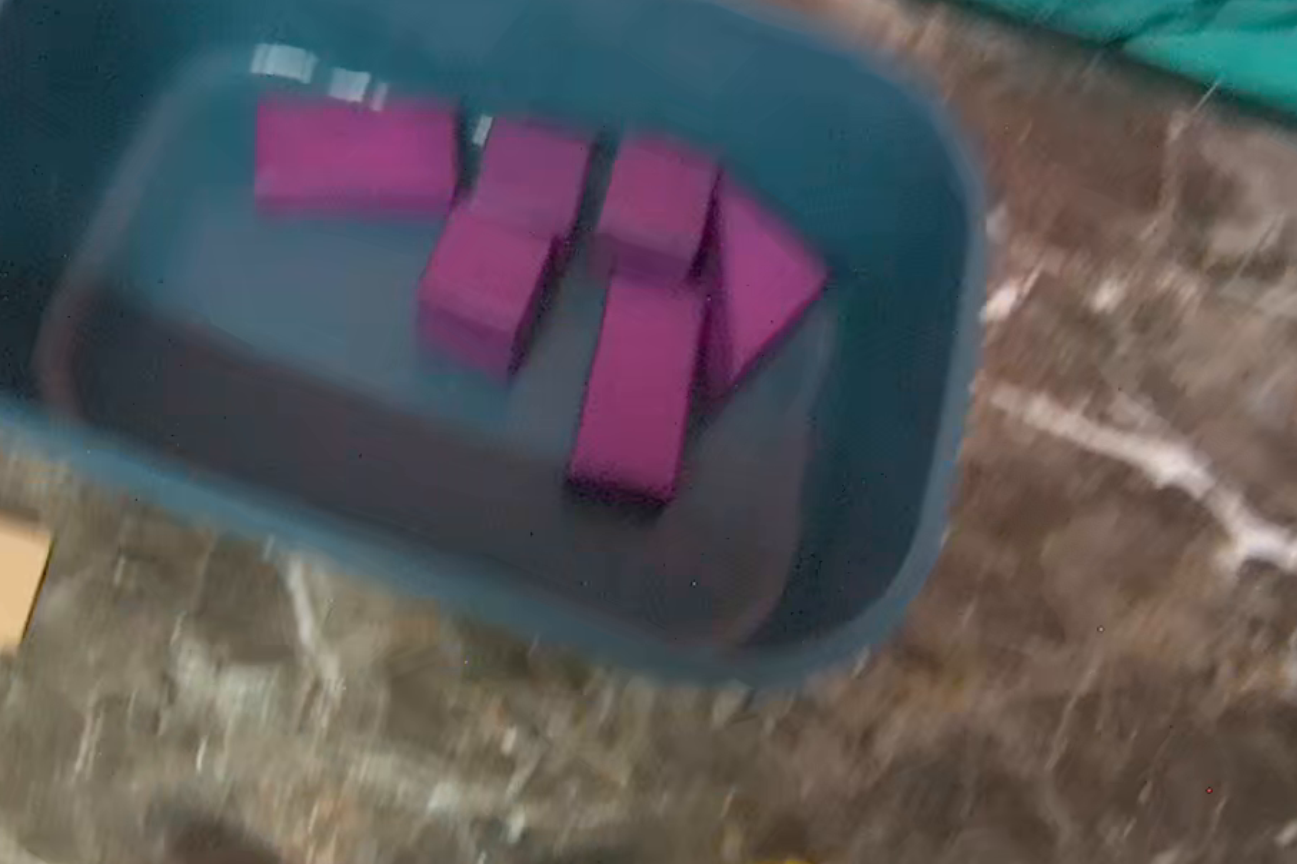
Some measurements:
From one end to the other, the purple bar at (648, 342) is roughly 6.0 cm.
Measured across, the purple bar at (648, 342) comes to 2.9 cm.
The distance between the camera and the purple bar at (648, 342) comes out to 26.9 cm.
